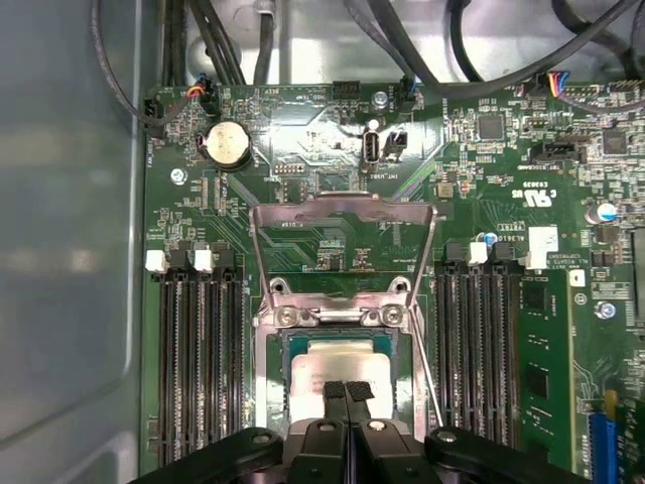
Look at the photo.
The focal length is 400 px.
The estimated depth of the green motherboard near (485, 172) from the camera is 185 mm.
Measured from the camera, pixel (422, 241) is 174 mm away.
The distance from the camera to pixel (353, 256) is 183 mm.
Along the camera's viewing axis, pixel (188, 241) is 184 mm out.
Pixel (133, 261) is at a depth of 178 mm.
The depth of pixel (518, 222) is 184 mm.
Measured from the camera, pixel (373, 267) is 183 mm away.
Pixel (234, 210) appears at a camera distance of 185 mm.
